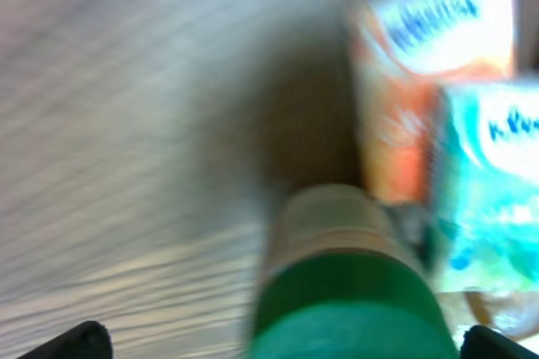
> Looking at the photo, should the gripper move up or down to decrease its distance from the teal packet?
up
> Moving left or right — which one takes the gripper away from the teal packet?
left
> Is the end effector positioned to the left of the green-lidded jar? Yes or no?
Yes
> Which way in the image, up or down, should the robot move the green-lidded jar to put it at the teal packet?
up
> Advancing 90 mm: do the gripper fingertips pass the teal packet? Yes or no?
Yes
